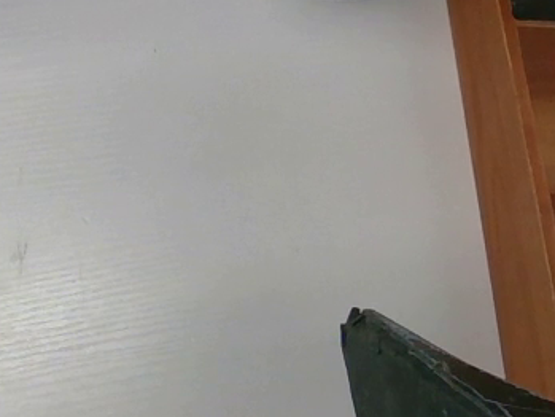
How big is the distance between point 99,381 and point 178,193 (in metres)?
0.098

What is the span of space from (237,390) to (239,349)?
18mm

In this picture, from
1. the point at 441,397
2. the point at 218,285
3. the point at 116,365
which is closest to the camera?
the point at 441,397

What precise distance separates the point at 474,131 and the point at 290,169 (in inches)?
3.68

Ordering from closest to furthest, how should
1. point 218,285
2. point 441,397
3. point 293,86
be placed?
1. point 441,397
2. point 218,285
3. point 293,86

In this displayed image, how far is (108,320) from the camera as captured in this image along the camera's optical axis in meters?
0.302

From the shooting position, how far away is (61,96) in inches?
13.56

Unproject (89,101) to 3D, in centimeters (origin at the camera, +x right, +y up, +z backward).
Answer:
(-9.6, 5.5, -34.6)

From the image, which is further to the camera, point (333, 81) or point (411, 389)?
point (333, 81)

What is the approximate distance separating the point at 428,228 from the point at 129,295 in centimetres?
14.7

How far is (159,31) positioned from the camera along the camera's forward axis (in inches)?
14.53

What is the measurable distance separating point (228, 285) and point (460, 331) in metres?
0.107

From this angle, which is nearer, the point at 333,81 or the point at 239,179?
the point at 239,179

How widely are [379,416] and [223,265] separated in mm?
198

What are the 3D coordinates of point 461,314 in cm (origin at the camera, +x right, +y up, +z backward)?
(8.3, -4.9, -33.1)

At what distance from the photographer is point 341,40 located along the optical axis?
0.383 m

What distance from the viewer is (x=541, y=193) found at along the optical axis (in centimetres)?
30.6

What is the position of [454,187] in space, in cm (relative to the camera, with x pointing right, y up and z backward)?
(8.5, 1.0, -35.8)

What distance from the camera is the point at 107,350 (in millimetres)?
297

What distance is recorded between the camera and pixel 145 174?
33.4cm

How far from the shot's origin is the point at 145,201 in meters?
0.328

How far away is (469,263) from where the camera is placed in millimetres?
342

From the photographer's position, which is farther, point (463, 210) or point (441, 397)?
point (463, 210)
